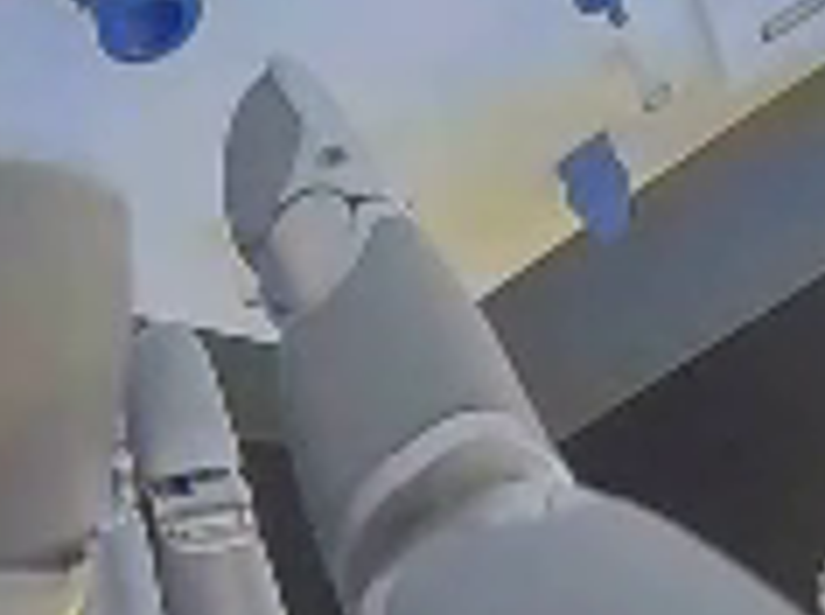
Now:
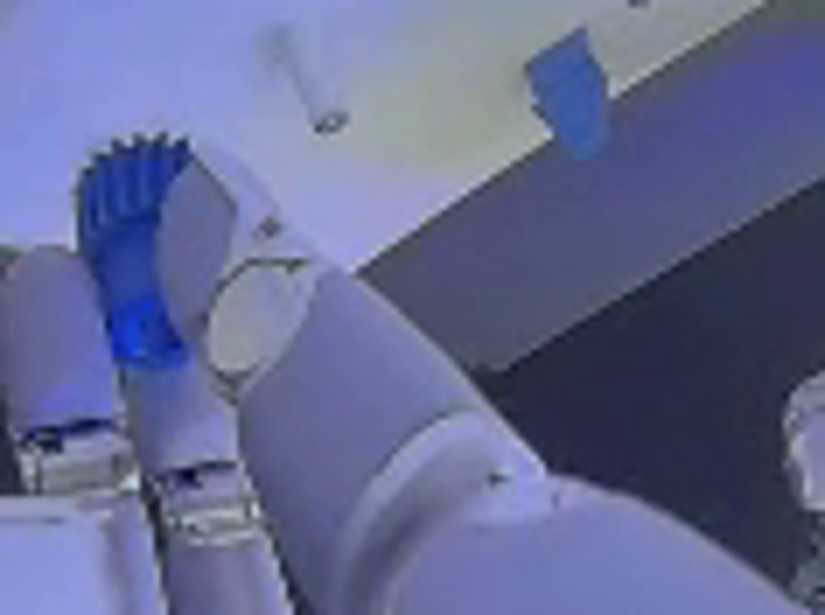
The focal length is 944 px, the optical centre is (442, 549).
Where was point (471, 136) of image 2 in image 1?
[514, 226]
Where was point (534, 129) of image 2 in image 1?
[567, 219]
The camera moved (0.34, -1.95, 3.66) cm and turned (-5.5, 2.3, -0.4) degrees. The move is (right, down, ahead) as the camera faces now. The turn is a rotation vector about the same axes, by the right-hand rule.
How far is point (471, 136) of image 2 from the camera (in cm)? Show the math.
Same point in image 1: (514, 226)
Lens distortion: too large to triangulate
Estimated depth ≈ 28.2 cm
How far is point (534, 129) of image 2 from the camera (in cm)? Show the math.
Same point in image 1: (567, 219)
Lens distortion: too large to triangulate
Estimated depth ≈ 29.9 cm
